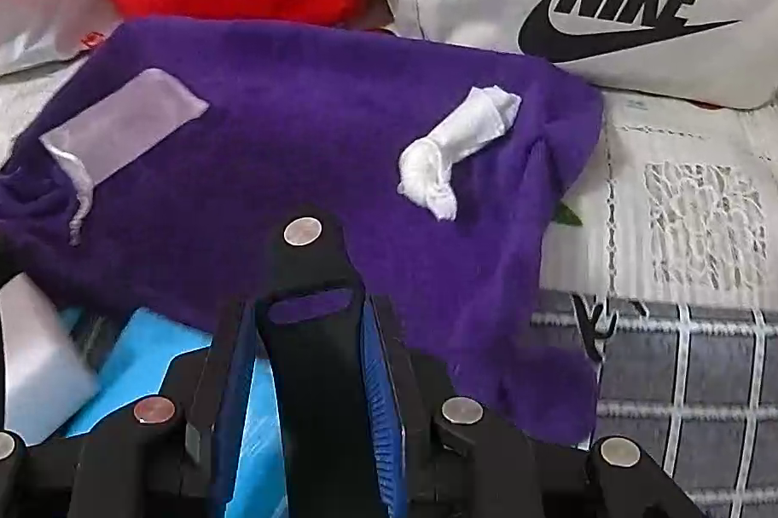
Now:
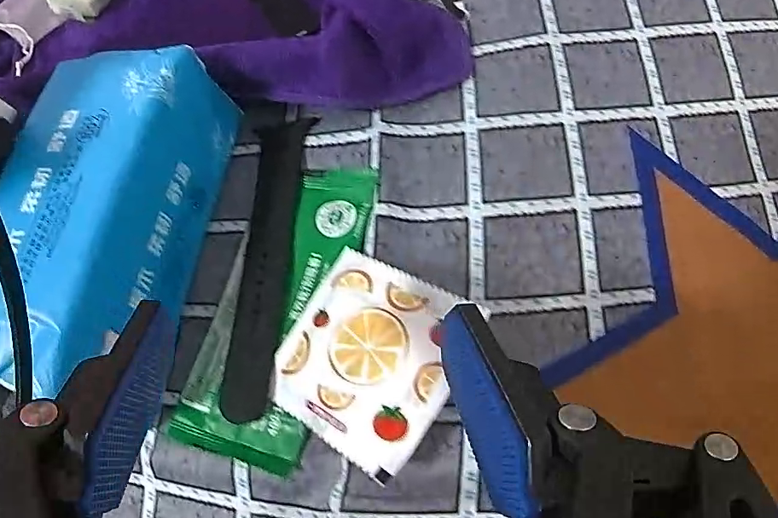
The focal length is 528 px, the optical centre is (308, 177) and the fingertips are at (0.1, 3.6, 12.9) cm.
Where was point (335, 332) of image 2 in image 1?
out of view
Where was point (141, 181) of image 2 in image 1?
out of view
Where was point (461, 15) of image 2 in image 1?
[598, 359]
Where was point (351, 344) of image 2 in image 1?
out of view
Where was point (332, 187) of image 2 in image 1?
out of view
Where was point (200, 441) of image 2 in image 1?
out of view
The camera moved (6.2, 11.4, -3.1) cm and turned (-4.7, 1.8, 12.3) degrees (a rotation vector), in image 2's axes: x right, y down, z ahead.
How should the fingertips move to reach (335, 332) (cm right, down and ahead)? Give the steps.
Match in image 1: out of view, so can't triangulate
Depth by eye ≈ 17.6 cm
Right of the camera = (x - centre x) * depth / focal length = (335 - 308) * 17.6 / 528 = 0.9 cm
Down from the camera = (y - centre y) * depth / focal length = (332 - 177) * 17.6 / 528 = 5.2 cm
From the fingertips = (right, down, depth) - fingertips = (0.9, 5.2, 17.6) - (0.1, 3.6, 12.9) = (0.8, 1.6, 4.7) cm
Would closing now pinch that exact spot? no
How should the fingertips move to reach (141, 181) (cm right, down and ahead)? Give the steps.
Match in image 1: out of view, so can't triangulate
Depth by eye ≈ 19.2 cm
Right of the camera ≈ -6.3 cm
Down from the camera ≈ 0.1 cm
From the fingertips = (right, down, depth) - fingertips = (-6.3, 0.1, 19.2) - (0.1, 3.6, 12.9) = (-6.4, -3.5, 6.3) cm
Would closing now pinch that exact spot? no
